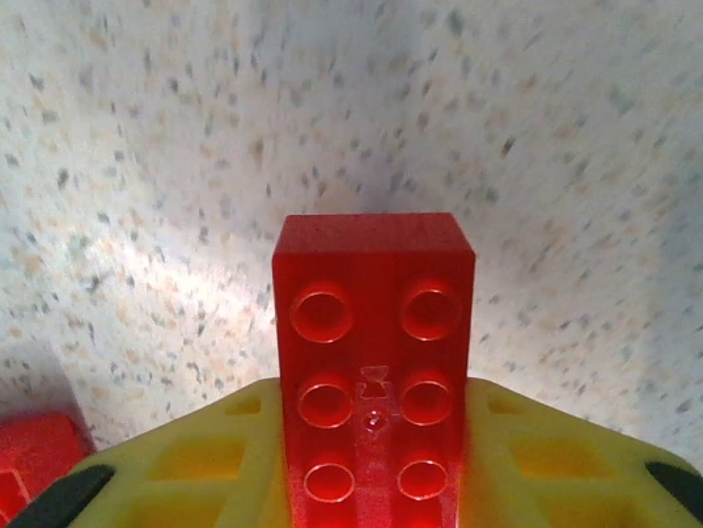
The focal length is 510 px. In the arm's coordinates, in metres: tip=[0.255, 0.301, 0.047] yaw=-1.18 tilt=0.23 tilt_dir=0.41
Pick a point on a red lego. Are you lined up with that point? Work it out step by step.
Red lego: pixel (373, 346)
Spot straight below the gripper: (376, 410)
Offset right in the image ≈ 0.000 m
Offset up in the image ≈ 0.017 m
Image right, in the arm's axes = (cos(yaw), sin(yaw)) = (cos(-1.18), sin(-1.18)) = (0.381, -0.925)
Image up, in the arm's axes = (-sin(yaw), cos(yaw)) = (0.925, 0.381)
Move = offset right * image right + offset up * image up = 0.000 * (0.381, -0.925) + 0.017 * (0.925, 0.381) = (0.016, 0.006) m
New position = tip + move = (0.255, 0.301) + (0.016, 0.006) = (0.271, 0.307) m
Length of the move = sqrt(0.016^2 + 0.006^2) = 0.017 m
Lined up (within 0.02 m)? 0.017 < 0.02, so yes
